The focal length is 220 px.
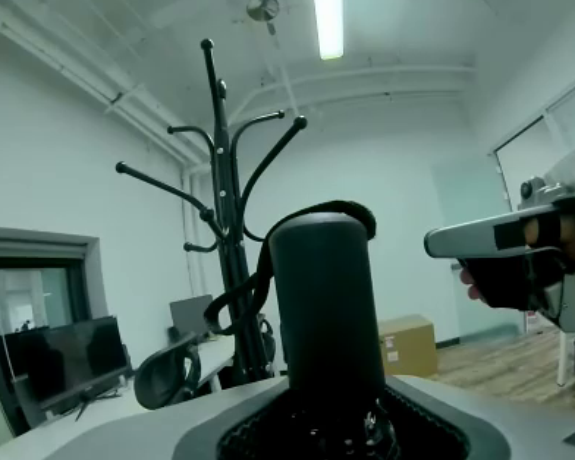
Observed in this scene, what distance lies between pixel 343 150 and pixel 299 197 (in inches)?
32.25

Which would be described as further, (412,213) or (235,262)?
(412,213)

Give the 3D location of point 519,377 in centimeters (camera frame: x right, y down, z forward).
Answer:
(197.9, 123.4, 97.7)

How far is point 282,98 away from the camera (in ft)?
9.528

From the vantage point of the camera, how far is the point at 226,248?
0.433m

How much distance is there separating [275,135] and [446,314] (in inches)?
124.48

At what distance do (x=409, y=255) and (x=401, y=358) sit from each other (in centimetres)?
118.9

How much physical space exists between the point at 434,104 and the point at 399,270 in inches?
96.69

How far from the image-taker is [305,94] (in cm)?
282.1

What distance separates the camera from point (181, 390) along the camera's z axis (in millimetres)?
580

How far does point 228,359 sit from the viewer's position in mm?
1527

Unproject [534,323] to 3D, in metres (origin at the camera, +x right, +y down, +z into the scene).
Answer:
(3.003, 1.045, 1.507)

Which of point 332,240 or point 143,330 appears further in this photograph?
point 143,330

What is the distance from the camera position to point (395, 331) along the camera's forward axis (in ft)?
6.085

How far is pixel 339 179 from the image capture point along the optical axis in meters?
2.649

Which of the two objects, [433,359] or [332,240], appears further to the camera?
[433,359]

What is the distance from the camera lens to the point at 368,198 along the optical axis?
253.5 cm

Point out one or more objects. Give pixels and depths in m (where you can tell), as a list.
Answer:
- coat stand [220, 176]: 0.461 m
- dark strap [239, 292]
- folded umbrella [323, 315]: 0.081 m
